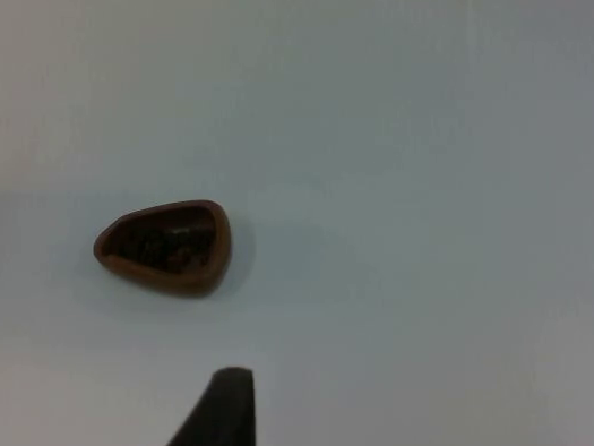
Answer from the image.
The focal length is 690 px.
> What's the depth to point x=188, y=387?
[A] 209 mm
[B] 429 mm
[B] 429 mm
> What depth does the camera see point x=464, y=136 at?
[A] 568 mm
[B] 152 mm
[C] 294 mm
[A] 568 mm
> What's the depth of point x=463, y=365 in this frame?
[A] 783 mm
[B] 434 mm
[B] 434 mm
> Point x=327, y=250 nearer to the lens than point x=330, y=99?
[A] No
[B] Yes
[B] Yes
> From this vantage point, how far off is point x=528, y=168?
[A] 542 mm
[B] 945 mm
[A] 542 mm
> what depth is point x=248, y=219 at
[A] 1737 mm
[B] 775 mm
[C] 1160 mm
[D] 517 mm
[D] 517 mm
